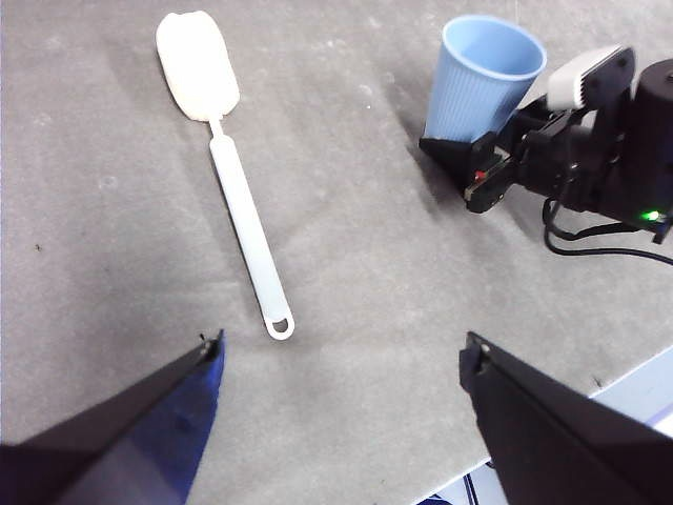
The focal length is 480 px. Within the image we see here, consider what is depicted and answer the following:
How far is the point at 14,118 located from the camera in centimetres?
35.9

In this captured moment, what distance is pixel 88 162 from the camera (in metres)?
0.359

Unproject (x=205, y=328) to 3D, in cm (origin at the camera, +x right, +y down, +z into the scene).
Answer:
(-9.4, 5.1, 32.4)

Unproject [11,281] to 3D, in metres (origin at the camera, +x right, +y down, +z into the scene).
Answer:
(-0.211, 0.018, 0.303)

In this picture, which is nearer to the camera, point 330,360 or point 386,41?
point 330,360

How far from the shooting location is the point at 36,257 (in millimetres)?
315

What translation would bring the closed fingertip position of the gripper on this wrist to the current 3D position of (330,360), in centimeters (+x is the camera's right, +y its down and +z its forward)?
(-1.0, 4.9, 20.7)

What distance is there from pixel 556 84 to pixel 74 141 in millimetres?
346

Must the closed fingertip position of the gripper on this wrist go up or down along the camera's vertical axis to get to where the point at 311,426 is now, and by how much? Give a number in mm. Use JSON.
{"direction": "down", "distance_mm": 87}

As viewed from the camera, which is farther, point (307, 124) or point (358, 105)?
point (358, 105)

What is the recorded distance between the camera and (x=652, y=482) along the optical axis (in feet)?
0.209

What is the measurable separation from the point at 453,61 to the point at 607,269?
0.260m

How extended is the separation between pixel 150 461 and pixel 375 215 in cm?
33.8

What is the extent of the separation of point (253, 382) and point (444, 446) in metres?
0.140

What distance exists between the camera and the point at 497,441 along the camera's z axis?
110 millimetres

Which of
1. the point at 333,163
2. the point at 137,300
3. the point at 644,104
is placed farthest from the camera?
the point at 333,163

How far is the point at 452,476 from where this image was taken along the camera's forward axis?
327 millimetres

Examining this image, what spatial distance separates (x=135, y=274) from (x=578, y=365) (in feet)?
1.168

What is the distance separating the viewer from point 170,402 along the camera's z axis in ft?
0.320

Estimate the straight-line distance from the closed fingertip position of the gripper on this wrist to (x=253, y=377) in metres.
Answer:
0.203

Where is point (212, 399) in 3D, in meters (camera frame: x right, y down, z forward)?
(-0.033, 0.036, 0.119)

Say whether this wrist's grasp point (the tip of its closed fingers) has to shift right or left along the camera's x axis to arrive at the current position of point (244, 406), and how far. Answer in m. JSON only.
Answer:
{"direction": "left", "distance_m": 0.064}

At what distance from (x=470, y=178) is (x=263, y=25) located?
10.54 inches

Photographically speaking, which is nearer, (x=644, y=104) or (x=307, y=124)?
(x=644, y=104)

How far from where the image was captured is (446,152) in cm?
41.6

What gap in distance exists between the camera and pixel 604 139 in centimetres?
31.1

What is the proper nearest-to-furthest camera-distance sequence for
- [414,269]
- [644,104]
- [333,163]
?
[644,104], [414,269], [333,163]
